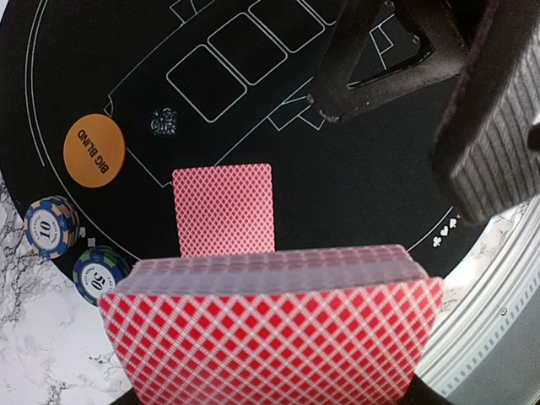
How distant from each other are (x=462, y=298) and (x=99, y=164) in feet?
1.078

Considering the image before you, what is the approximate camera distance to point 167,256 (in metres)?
0.181

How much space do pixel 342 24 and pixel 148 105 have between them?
0.429ft

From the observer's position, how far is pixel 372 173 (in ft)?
0.623

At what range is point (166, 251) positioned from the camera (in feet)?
0.594

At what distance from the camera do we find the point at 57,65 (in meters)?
0.145

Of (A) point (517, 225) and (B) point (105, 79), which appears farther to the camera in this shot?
(A) point (517, 225)

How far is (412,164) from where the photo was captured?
193mm

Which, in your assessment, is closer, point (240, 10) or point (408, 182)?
point (240, 10)

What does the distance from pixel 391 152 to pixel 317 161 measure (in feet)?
0.183

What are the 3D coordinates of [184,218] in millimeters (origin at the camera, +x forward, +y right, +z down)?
(178, -59, 6)

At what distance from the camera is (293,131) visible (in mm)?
178

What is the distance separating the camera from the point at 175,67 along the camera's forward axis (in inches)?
6.30

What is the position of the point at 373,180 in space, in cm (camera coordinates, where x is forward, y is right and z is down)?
(19.1, 6.9, -2.0)

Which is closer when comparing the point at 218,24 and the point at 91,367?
the point at 218,24

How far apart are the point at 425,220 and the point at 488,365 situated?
26.8cm

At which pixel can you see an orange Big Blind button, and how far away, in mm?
(93, 153), 159 mm

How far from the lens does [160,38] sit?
0.507 ft
